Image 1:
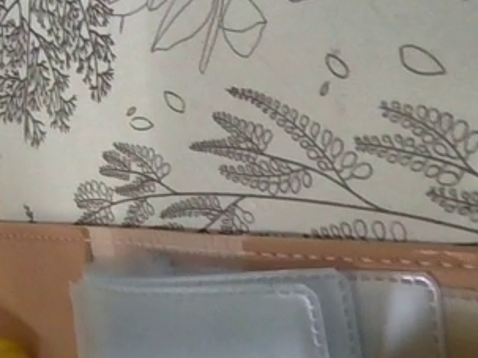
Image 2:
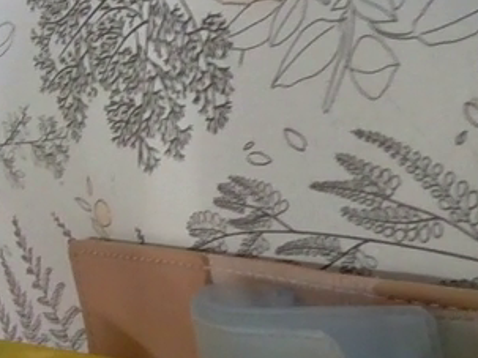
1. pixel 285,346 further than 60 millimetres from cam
yes
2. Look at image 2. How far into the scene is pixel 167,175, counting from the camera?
140 millimetres
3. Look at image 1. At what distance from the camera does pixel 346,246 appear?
95 millimetres
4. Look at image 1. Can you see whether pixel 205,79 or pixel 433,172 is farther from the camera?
pixel 205,79
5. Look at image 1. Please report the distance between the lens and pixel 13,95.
147 millimetres
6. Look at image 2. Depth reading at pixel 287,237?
116 millimetres
